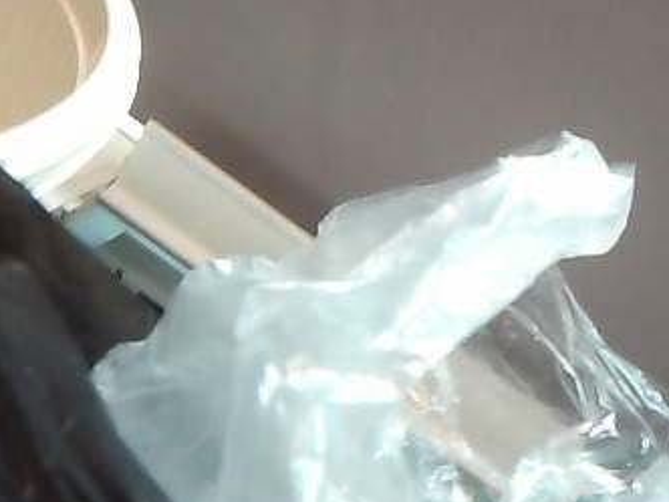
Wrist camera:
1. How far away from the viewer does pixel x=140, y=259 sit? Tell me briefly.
I'd estimate 632 millimeters.
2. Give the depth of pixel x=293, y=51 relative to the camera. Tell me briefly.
It's roughly 617 millimeters from the lens.
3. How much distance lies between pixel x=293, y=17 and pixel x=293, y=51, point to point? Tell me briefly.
Somewhere around 23 millimeters.
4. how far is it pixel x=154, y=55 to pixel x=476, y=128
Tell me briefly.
It comes to 240 millimeters.
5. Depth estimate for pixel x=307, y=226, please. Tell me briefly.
Roughly 668 millimeters.
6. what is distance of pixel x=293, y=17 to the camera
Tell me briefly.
607 millimeters, roughly.
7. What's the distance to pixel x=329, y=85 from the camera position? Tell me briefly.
About 616 millimeters.
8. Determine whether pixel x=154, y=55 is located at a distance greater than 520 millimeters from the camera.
yes
